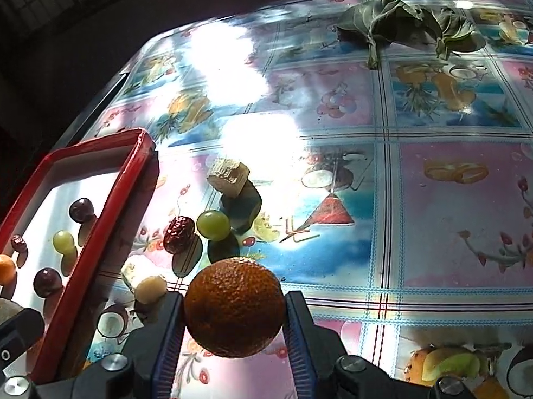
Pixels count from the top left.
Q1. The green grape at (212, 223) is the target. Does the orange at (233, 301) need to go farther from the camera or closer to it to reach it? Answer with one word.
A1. Farther

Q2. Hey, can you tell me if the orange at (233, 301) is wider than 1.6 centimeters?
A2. Yes

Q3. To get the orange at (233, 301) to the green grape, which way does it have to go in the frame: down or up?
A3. Up

